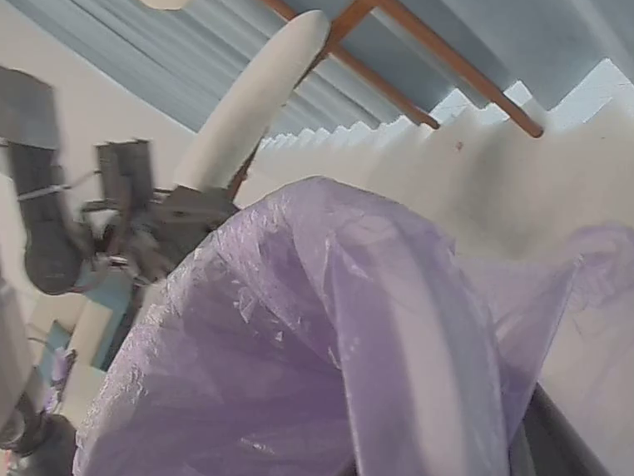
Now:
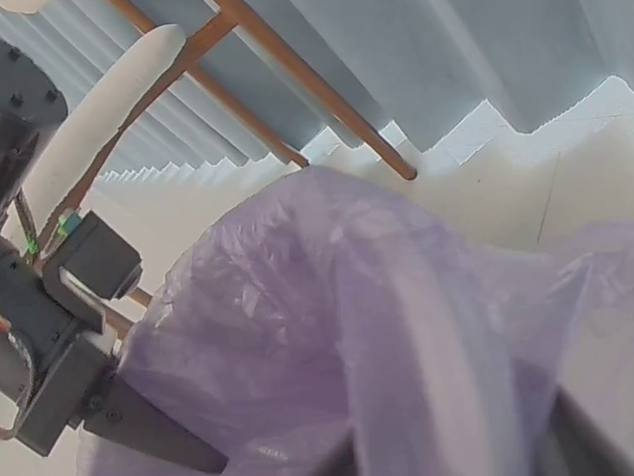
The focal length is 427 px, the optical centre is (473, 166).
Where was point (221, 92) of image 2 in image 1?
[357, 64]
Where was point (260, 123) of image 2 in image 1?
[393, 90]
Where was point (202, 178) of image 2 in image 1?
[337, 141]
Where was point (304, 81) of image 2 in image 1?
[437, 50]
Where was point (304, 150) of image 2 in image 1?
[433, 112]
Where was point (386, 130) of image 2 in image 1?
[512, 90]
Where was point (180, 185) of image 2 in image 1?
[318, 149]
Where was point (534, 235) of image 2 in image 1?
out of view
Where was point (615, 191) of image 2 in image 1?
out of view
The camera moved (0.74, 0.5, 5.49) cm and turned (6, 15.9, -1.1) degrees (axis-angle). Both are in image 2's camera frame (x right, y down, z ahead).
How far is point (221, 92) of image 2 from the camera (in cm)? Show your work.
In image 1: (357, 64)
Lens distortion: too large to triangulate
Depth: about 80.6 cm
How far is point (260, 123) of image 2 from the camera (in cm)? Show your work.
In image 1: (393, 90)
Lens distortion: too large to triangulate
Depth: about 88.4 cm
